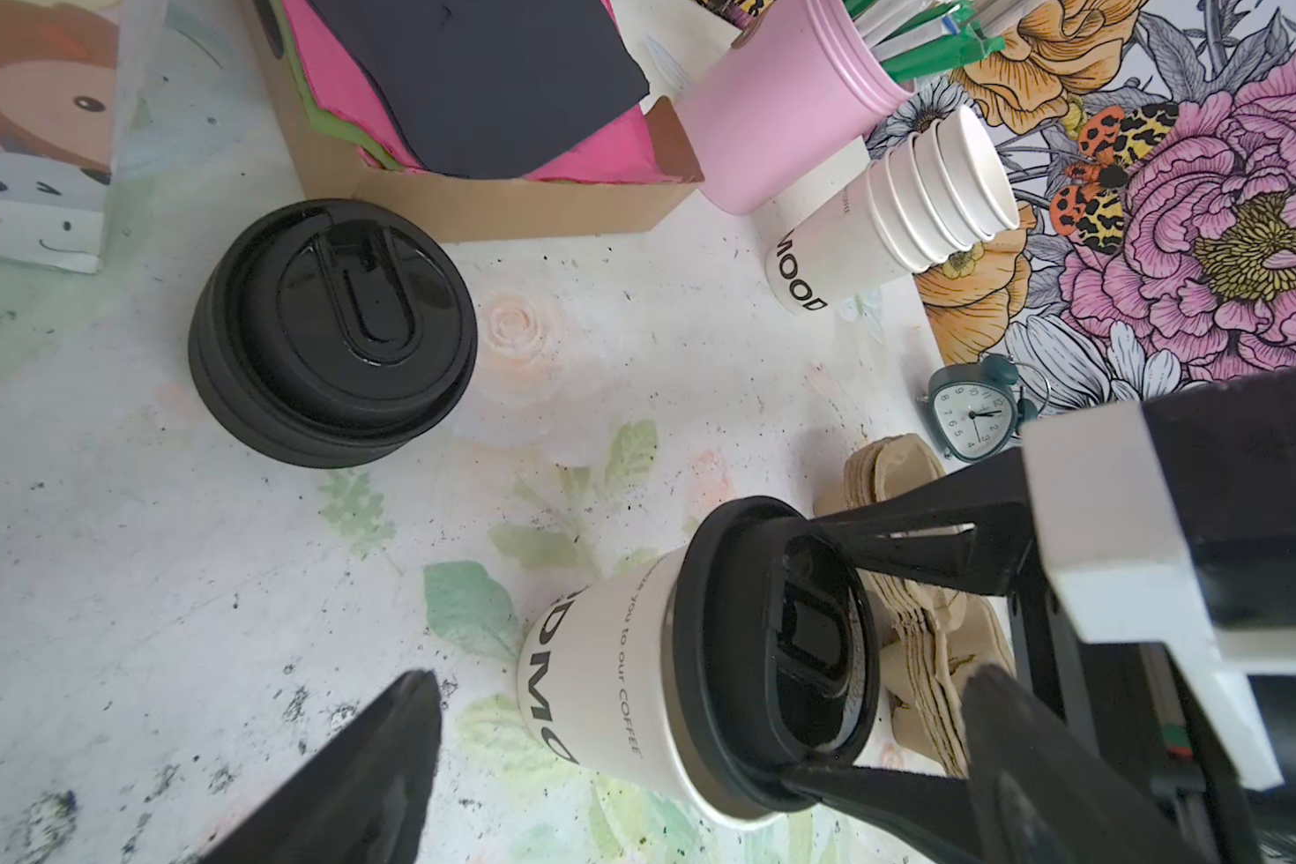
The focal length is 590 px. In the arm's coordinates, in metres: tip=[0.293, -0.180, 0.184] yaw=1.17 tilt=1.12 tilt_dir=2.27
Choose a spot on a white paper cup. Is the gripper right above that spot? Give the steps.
White paper cup: pixel (594, 671)
Spot straight below the gripper: (368, 697)
Gap right in the image ≈ 0.050 m
Gap up in the image ≈ 0.007 m
Image right, in the arm's axes = (cos(yaw), sin(yaw)) = (cos(1.17), sin(1.17)) = (0.390, 0.921)
Image up, in the arm's axes = (-sin(yaw), cos(yaw)) = (-0.921, 0.390)
Move = gap right * image right + gap up * image up = 0.050 * (0.390, 0.921) + 0.007 * (-0.921, 0.390) = (0.013, 0.049) m
New position = tip + move = (0.293, -0.180) + (0.013, 0.049) = (0.306, -0.131) m
Distance to move = sqrt(0.013^2 + 0.049^2) = 0.051 m
Lined up (within 0.02 m)? 0.051 >= 0.02, so no
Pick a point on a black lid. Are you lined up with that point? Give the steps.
Black lid: pixel (335, 337)
Spot straight below the gripper: (368, 697)
Gap right in the image ≈ -0.047 m
Gap up in the image ≈ 0.100 m
Image right, in the arm's axes = (cos(yaw), sin(yaw)) = (cos(1.17), sin(1.17)) = (0.390, 0.921)
Image up, in the arm's axes = (-sin(yaw), cos(yaw)) = (-0.921, 0.390)
Move = gap right * image right + gap up * image up = -0.047 * (0.390, 0.921) + 0.100 * (-0.921, 0.390) = (-0.110, -0.004) m
New position = tip + move = (0.293, -0.180) + (-0.110, -0.004) = (0.183, -0.184) m
Distance to move = sqrt((-0.110)^2 + (-0.004)^2) = 0.110 m
Lined up (within 0.02 m)? 0.110 >= 0.02, so no
